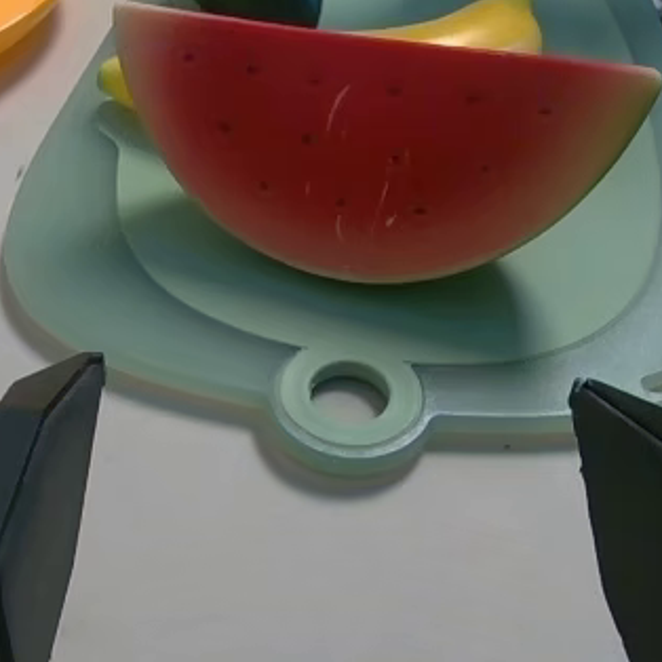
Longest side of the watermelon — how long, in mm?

About 116 millimeters

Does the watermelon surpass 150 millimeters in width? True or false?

False

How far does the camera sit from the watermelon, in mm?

About 208 millimeters

